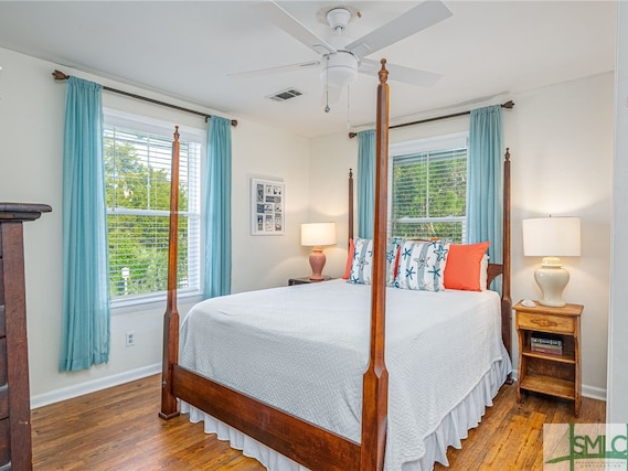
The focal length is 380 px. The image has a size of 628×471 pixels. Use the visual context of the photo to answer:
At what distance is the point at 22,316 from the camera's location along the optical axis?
692 millimetres

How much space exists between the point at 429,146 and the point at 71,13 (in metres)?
3.15

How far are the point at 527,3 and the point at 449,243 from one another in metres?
1.91

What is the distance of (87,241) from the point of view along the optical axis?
9.30ft

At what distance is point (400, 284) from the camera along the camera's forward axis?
3254mm

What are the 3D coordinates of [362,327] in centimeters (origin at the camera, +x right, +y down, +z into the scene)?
(25, 47, 194)

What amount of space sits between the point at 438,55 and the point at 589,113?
138cm

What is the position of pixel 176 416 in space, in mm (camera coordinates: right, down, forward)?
(-937, 1229, 2547)

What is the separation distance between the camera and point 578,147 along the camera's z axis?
3.08 m

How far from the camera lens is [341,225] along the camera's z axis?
4.62 m

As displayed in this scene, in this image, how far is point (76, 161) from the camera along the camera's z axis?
2.79 metres

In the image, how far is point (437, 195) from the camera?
12.8 ft

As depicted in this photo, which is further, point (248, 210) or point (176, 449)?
point (248, 210)

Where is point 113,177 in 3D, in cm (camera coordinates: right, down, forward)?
(-169, -49, 314)

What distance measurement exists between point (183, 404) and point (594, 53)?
367 cm

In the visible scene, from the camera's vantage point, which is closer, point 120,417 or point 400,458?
point 400,458

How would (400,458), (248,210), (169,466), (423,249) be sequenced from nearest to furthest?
(400,458)
(169,466)
(423,249)
(248,210)

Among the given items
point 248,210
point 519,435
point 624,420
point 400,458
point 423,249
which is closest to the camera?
point 624,420

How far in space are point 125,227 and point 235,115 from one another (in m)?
1.65

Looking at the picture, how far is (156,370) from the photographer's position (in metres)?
3.40

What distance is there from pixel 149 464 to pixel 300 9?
2.61 m

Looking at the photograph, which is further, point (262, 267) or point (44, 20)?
point (262, 267)

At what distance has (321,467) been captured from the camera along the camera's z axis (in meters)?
1.70
